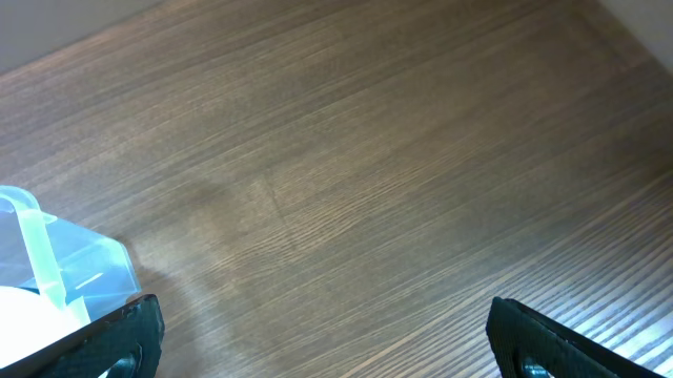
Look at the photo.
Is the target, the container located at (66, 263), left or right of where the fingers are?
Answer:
Left
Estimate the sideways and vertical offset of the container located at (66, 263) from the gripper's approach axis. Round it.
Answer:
Left by 21 centimeters / down by 9 centimeters
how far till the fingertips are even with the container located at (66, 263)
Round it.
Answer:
15 centimeters
